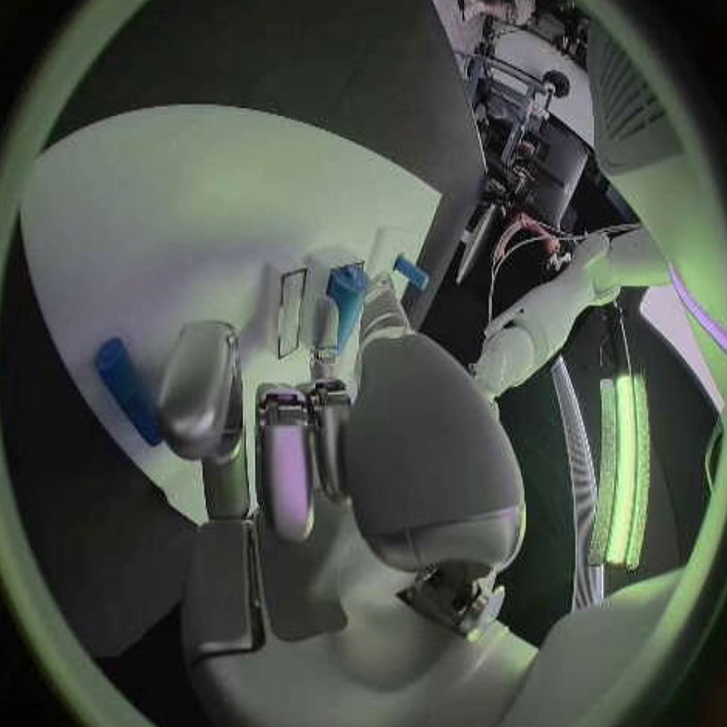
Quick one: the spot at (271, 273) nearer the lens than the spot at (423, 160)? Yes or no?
yes
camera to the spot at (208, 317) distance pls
9.1cm
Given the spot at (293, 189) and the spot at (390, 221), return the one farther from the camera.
the spot at (390, 221)
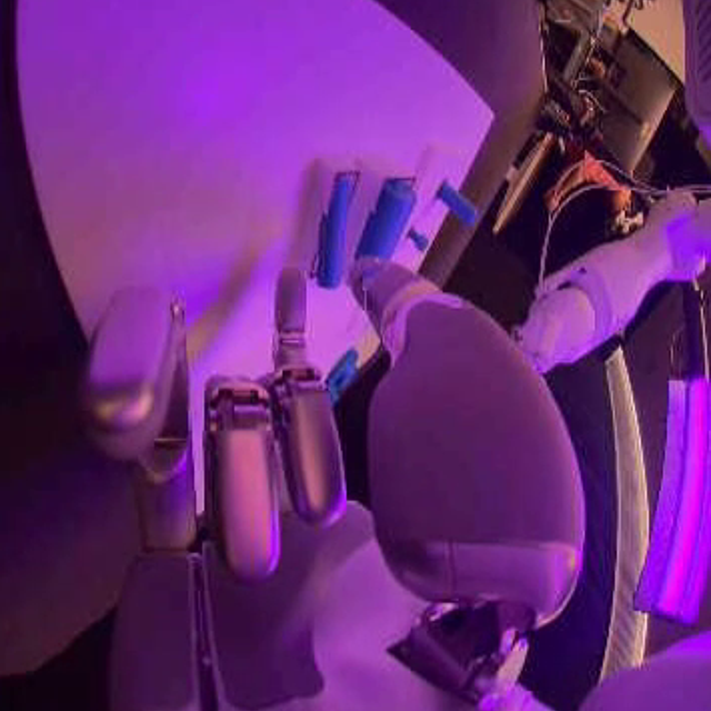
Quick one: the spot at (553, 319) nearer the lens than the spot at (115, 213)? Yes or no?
no
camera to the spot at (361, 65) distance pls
9.7cm
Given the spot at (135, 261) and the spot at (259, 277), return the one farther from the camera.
the spot at (259, 277)
